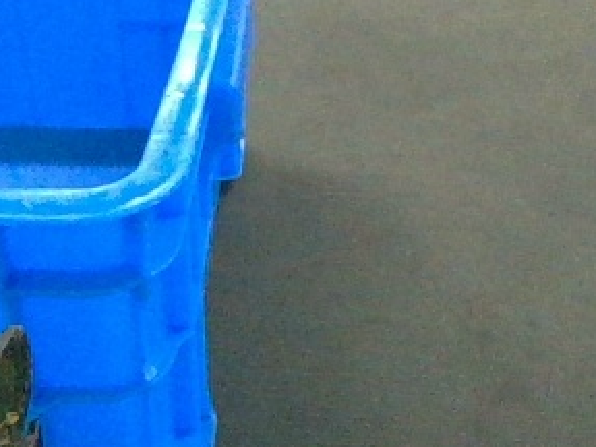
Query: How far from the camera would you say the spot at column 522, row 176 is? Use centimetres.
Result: approximately 55.5 centimeters
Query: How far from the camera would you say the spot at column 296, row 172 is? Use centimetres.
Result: approximately 54.7 centimeters
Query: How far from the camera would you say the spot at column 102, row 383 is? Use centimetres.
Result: approximately 26.5 centimeters
